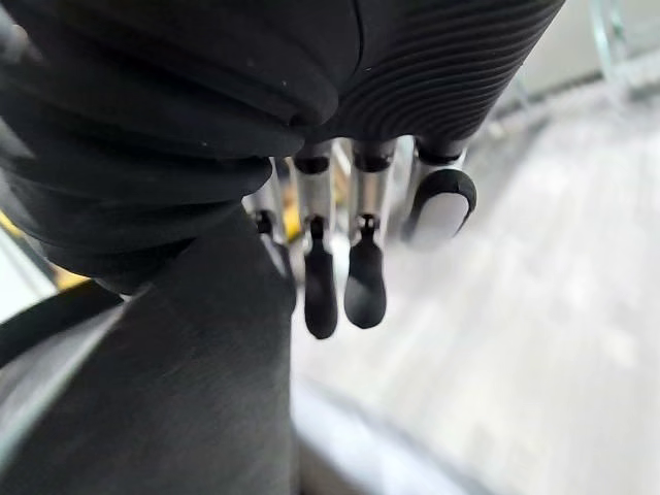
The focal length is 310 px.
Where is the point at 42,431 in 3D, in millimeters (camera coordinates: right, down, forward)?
(-56, 34, 61)

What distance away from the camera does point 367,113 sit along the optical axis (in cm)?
7.8

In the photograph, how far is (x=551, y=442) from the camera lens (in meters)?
0.492

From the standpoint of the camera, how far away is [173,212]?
0.067 m

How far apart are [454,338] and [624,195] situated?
697 mm

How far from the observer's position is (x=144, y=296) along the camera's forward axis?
0.253ft

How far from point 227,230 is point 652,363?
0.744m

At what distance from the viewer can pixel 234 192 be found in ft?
0.228

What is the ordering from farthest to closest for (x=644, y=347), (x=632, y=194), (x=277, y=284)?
(x=632, y=194) > (x=644, y=347) > (x=277, y=284)

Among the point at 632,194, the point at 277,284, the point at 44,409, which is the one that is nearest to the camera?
the point at 44,409

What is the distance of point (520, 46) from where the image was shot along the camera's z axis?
0.201 ft

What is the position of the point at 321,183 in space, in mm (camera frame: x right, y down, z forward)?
(0, -29, 115)

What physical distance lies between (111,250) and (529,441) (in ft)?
2.161

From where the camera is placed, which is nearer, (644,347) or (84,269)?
(84,269)

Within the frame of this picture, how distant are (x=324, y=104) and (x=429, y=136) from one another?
0.038 metres

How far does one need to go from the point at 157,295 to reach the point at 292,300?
0.053m

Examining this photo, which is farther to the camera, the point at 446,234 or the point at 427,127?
the point at 446,234

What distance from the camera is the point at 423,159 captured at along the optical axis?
98 millimetres

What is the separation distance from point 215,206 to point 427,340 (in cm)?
81.1

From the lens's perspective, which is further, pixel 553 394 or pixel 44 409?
pixel 553 394

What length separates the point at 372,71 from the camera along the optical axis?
0.212 ft

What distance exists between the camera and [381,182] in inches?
4.35

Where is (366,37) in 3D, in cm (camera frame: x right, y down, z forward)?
(0.8, -4.0, 5.5)
